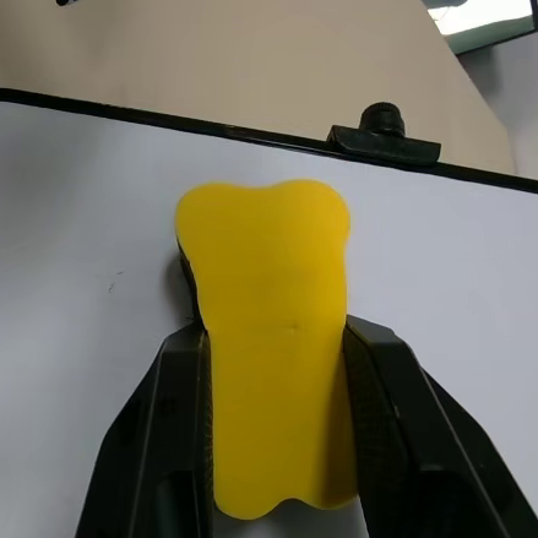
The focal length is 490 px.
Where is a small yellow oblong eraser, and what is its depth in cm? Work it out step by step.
Pixel: (271, 354)
Endpoints: (261, 187), (274, 506)
Apparent span = √((274 − 261)² + (506 − 187)²) = 319 px
Actual span ≈ 6.2 cm
Distance = focal length × actual span ÷ apparent span = 490 × 6.2 ÷ 319 = 9.5 cm
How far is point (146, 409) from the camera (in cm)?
7.2
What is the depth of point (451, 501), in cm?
6.3
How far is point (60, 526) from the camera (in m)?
0.09
